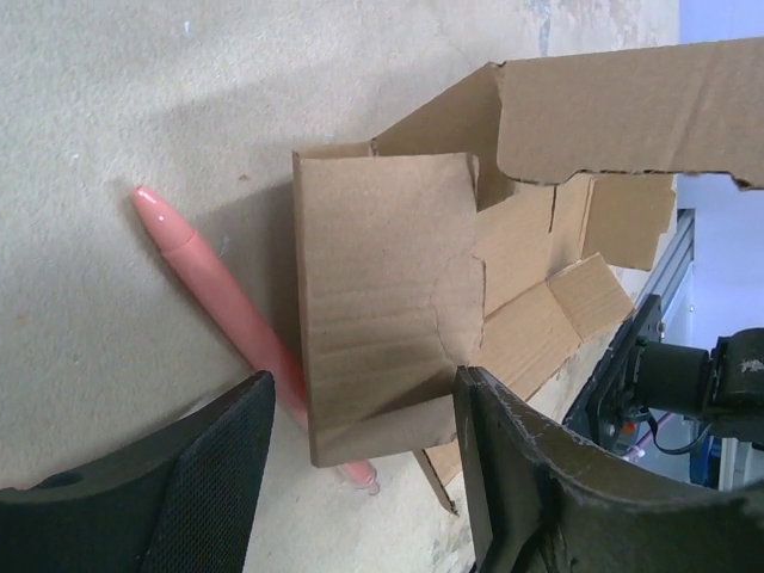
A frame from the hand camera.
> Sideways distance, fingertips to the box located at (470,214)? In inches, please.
1.1 in right
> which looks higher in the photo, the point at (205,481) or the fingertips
the fingertips
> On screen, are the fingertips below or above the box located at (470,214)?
below
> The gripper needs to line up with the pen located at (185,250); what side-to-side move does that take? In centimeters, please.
4.8 cm left
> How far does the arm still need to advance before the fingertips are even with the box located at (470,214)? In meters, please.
0.028 m
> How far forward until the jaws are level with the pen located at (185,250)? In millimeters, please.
16 mm
